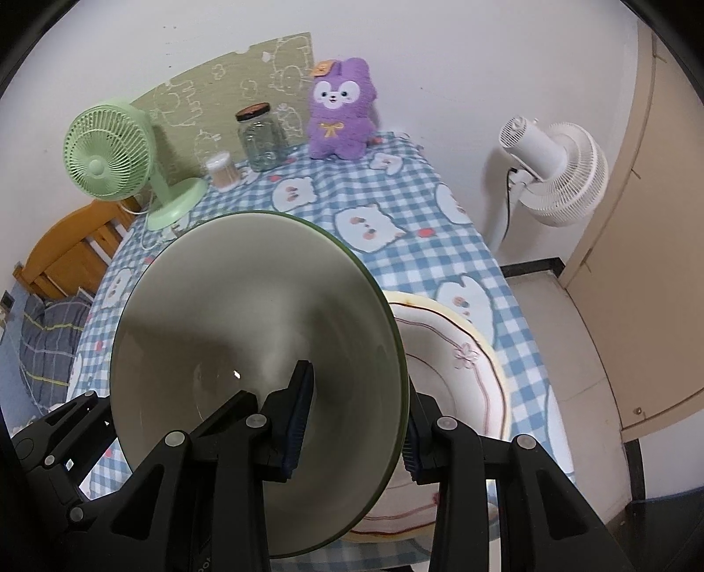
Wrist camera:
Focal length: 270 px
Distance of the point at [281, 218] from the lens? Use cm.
8.8 cm
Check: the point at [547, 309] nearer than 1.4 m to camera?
yes
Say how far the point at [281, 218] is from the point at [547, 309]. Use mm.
1324 mm
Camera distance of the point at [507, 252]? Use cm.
100.2 cm
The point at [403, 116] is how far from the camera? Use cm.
51.7 cm
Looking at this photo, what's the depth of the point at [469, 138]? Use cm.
56.7 cm
